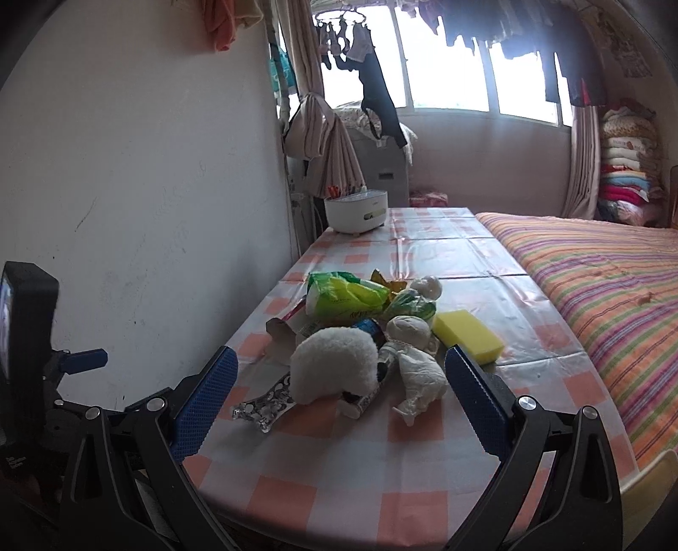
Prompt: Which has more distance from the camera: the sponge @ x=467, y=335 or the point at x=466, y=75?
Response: the point at x=466, y=75

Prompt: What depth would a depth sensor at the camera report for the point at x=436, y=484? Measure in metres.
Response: 0.159 m

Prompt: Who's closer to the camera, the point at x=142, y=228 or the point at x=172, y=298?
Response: the point at x=142, y=228

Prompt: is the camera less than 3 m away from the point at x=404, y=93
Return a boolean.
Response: true

